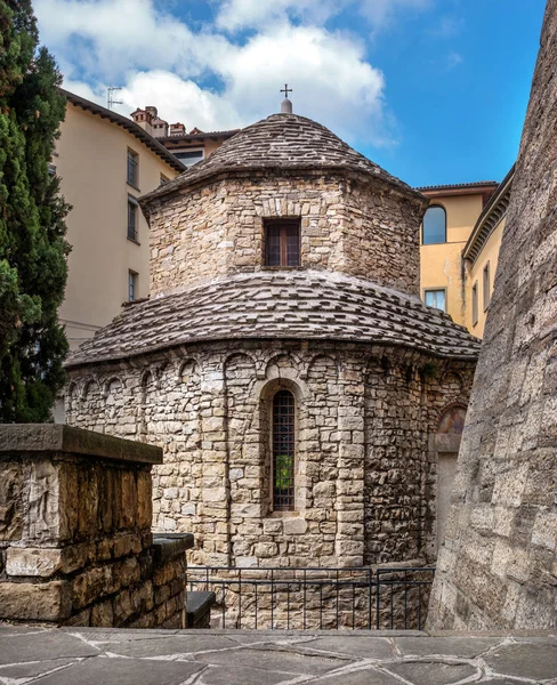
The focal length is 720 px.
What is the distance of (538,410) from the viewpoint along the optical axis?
3.48 m

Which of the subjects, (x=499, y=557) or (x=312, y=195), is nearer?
(x=499, y=557)

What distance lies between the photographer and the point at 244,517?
10836 mm

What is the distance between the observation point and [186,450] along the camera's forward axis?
1139 centimetres

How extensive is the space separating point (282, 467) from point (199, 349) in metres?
2.25

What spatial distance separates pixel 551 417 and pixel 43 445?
7.28ft

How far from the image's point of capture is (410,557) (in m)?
11.6

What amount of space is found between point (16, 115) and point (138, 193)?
13.6 metres

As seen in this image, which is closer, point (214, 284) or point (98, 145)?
point (214, 284)

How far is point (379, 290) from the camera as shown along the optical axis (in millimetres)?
13352

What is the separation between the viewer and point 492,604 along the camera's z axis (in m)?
3.47

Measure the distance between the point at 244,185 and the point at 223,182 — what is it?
0.43 m

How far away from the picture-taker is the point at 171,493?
11.5 m

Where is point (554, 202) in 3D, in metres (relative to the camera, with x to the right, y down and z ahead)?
(1.50, -0.76, 3.91)

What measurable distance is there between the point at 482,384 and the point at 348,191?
29.7ft

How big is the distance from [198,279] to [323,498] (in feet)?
16.4

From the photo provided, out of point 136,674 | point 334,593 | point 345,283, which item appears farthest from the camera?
point 345,283

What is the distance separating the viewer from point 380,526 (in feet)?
36.8

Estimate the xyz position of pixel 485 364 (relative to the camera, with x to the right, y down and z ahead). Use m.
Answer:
(1.41, 0.15, 4.90)

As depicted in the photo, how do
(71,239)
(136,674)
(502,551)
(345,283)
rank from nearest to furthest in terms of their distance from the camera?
(136,674) < (502,551) < (345,283) < (71,239)

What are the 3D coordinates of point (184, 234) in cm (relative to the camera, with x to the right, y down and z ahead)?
(-186, -213, 1423)

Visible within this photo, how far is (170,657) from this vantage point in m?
2.38

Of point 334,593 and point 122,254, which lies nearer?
point 334,593
